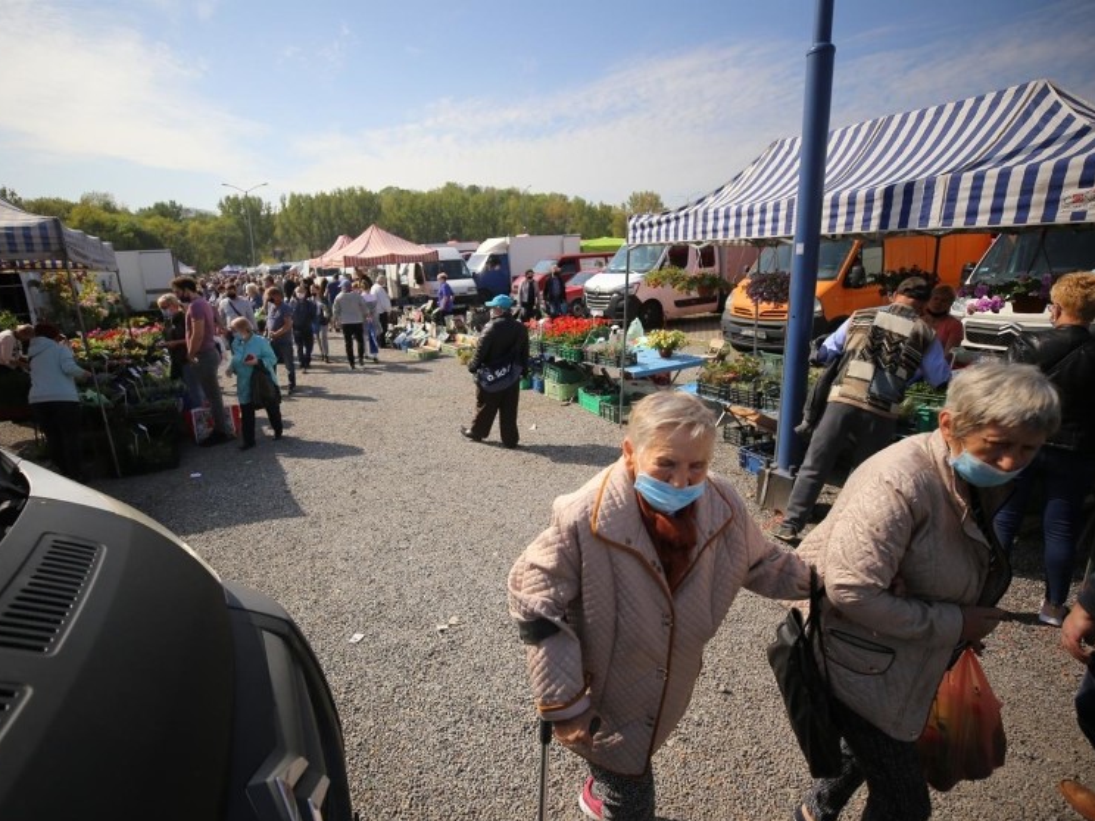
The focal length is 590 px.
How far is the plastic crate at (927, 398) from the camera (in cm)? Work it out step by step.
Edges: (906, 396), (945, 397)
Real span ≈ 32.8 cm
Span in the image = sqrt((945 - 906)^2 + (397 - 396)^2) = 39 px
Distance from the camera = focal length * real span / span in the image = 590 * 32.8 / 39 = 496.2 cm
